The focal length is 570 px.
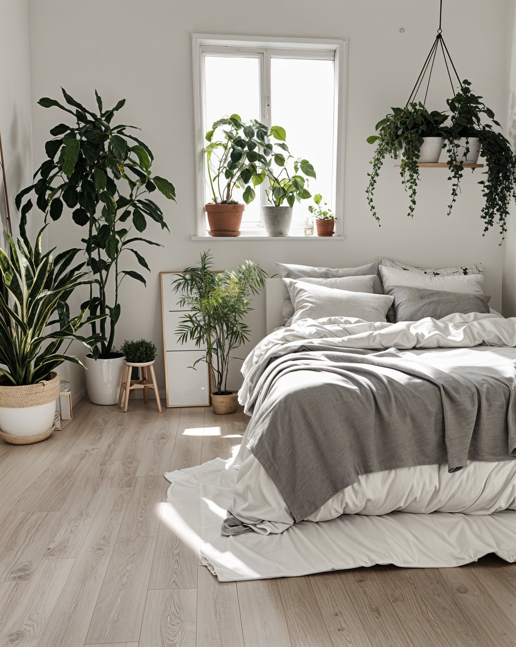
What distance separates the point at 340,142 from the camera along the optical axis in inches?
165

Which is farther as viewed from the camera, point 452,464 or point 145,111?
point 145,111

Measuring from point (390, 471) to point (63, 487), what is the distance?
5.06 feet

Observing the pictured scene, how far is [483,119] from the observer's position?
425 centimetres

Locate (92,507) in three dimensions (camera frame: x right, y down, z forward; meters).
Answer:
(-0.73, 0.81, 2.48)

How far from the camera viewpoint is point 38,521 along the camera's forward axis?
2.37 m

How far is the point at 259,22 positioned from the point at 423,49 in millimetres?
1216

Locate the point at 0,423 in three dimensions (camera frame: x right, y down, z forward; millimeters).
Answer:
(-1487, 579, 3271)

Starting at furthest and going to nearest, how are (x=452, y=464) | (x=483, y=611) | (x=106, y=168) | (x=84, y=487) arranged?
(x=106, y=168), (x=84, y=487), (x=452, y=464), (x=483, y=611)

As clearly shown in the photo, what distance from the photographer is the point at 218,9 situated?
13.0 ft

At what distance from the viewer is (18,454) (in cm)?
312

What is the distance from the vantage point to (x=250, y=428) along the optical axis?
8.68ft

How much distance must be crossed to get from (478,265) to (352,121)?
1.45m

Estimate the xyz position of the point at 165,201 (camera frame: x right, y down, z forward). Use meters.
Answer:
(-0.67, -0.89, 4.11)

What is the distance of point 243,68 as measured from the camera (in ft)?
13.7

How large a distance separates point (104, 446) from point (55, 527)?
0.92 metres

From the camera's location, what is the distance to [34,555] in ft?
6.91

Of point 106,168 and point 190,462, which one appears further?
point 106,168

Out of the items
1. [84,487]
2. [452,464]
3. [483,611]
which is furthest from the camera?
[84,487]

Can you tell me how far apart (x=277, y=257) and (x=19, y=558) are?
2.76 meters

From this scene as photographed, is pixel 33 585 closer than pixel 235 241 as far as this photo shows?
Yes

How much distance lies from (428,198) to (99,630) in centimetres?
369

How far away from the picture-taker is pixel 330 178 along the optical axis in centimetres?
438
